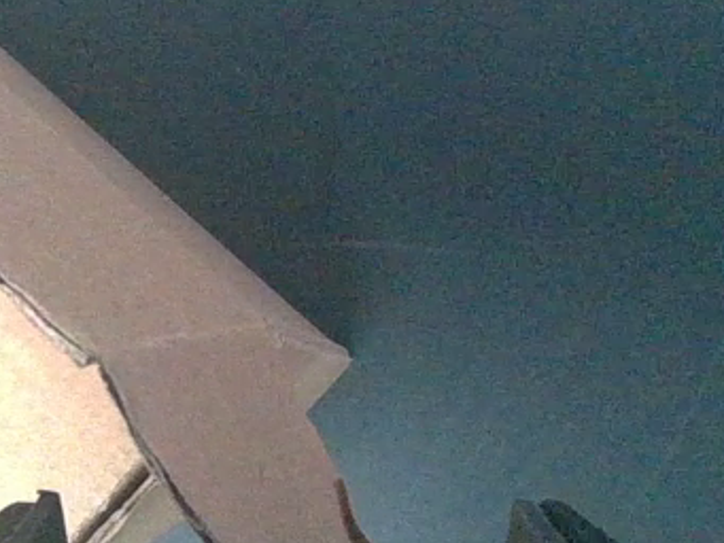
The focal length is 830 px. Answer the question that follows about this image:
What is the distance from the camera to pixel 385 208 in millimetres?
311

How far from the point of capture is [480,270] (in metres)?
0.307

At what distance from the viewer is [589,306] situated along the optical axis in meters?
0.304

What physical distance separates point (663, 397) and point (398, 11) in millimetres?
169

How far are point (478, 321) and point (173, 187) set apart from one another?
125 mm

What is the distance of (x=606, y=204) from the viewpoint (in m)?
0.308

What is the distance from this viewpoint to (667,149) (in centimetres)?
30.8

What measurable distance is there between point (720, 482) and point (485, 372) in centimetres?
8.5

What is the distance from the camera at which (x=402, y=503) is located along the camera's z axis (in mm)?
300

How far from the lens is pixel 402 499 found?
30.0 cm

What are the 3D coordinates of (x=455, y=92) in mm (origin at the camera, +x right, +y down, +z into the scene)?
(34, -67, 314)

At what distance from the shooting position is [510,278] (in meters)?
0.306

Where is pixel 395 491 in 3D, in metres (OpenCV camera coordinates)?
(0.011, 0.078, 0.300)

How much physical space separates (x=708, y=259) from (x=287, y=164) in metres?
0.153

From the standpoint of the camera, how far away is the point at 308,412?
0.994ft

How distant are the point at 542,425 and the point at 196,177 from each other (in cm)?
15.6

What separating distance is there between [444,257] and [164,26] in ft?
0.469

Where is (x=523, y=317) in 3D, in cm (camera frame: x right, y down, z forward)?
(5.6, 1.6, 30.5)
